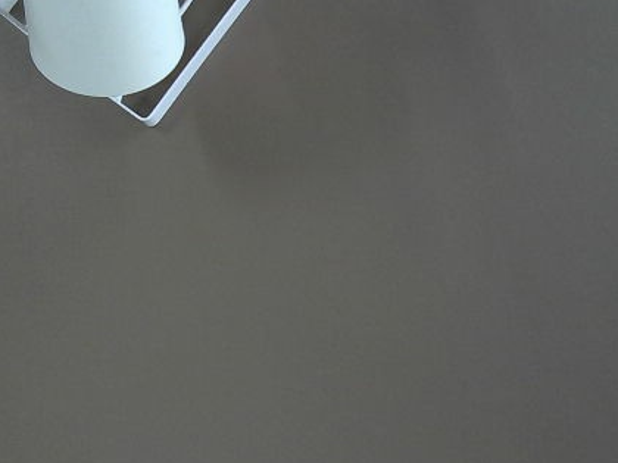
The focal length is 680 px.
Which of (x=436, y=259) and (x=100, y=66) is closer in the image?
(x=100, y=66)

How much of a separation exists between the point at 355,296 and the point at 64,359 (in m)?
0.178

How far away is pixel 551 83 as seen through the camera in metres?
0.402

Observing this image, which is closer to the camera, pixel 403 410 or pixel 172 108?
pixel 403 410

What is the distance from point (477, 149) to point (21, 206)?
28.0 centimetres

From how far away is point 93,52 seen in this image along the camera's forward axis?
30.3cm

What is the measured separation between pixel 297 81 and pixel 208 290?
13.7 centimetres

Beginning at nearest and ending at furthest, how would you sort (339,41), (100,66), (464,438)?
1. (100,66)
2. (464,438)
3. (339,41)

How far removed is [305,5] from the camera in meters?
0.419

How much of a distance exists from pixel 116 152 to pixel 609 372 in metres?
0.312

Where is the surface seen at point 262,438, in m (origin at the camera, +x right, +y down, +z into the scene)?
(-0.027, 0.118, 0.394)

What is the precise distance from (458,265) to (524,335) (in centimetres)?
5.2

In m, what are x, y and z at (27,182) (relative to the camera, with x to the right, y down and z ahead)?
(-0.176, -0.030, 0.421)

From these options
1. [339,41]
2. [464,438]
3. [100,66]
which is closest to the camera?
[100,66]

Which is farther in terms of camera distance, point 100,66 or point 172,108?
point 172,108

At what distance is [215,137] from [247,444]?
18.2cm

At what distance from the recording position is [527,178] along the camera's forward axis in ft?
1.304

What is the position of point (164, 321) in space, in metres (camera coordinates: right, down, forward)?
(-0.086, 0.053, 0.405)

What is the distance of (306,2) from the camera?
1.374 ft

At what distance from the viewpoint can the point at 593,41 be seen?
0.403 metres

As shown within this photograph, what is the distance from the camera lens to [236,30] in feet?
1.378

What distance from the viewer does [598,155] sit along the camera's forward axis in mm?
396

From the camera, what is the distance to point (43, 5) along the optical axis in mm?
289
